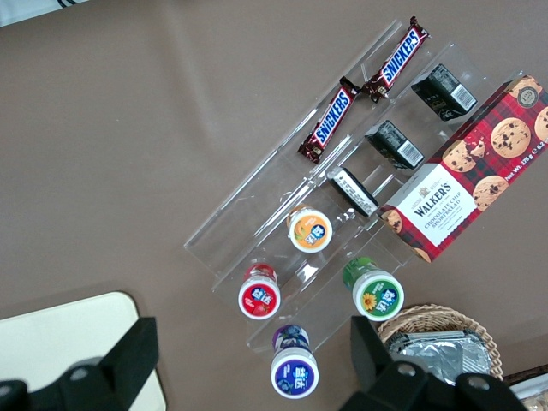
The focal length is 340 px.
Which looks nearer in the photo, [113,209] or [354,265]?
[354,265]

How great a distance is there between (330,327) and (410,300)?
0.496 ft

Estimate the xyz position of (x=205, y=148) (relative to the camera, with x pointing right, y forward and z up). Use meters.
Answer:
(-0.123, 0.568, 0.091)

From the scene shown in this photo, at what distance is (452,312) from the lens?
56.4 centimetres

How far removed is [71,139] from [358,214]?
1.545 feet

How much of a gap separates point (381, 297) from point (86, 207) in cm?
48.3

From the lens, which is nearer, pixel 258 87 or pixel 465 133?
pixel 465 133

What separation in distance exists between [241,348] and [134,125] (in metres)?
0.42

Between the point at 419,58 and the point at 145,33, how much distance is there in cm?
44.2

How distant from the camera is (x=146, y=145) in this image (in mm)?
563

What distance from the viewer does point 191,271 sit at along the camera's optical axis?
22.98 inches

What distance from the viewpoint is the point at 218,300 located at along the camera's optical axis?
1.932 ft

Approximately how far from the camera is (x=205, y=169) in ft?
1.87

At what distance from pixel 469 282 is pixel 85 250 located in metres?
0.67

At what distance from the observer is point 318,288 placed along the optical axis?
22.78 inches

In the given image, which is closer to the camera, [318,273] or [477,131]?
[477,131]

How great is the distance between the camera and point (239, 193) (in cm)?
57.5

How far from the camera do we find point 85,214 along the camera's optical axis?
56.8 cm

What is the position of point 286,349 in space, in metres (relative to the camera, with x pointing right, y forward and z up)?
(0.009, 0.410, -0.177)

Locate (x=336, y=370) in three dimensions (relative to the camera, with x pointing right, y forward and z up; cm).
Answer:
(10.2, 61.4, -30.1)

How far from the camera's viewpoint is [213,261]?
58.5 cm
